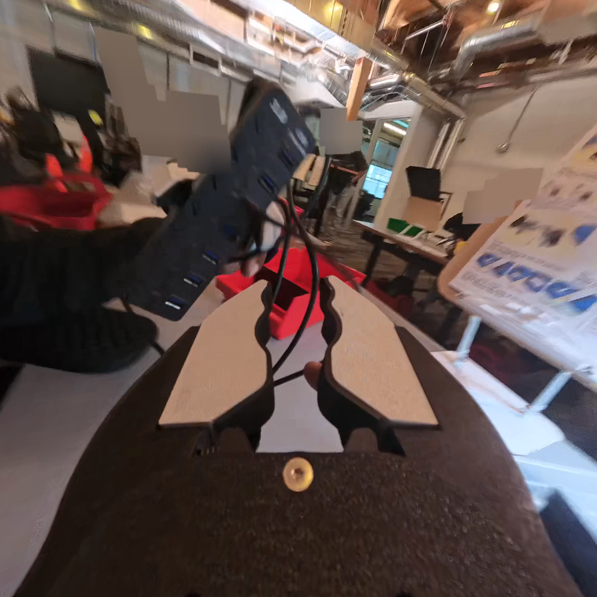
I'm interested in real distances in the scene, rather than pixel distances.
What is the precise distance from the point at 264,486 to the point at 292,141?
18.7 centimetres

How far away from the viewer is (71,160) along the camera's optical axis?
11.192 feet

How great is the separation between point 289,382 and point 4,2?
274.43 inches

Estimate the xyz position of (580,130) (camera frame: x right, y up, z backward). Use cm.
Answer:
(360.8, 215.0, -321.0)

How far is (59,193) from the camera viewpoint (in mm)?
898

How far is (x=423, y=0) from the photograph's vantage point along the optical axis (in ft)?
9.92

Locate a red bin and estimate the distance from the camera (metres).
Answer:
[291, 310], 0.440 metres

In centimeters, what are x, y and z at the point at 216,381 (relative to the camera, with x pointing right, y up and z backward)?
(-2.4, -2.4, -7.3)

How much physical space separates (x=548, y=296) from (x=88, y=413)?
0.64 meters

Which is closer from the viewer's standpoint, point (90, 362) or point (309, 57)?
point (90, 362)

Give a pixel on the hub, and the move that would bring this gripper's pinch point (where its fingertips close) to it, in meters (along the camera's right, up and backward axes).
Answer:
(241, 206), offset (-0.040, 0.056, -0.032)

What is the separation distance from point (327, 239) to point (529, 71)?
3.40m

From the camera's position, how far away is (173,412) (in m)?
0.07

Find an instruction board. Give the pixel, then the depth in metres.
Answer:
[533,274], 0.409 metres

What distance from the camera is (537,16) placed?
232.8 centimetres

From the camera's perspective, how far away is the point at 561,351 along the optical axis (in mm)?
347

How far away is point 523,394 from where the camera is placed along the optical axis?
1780 millimetres

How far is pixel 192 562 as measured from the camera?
0.04 meters

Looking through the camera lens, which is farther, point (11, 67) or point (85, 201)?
point (11, 67)

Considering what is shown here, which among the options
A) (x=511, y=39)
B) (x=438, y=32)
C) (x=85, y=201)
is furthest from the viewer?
(x=438, y=32)

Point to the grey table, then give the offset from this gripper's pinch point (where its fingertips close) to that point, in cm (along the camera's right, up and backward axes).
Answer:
(64, 403), offset (-26.5, -12.8, -14.0)
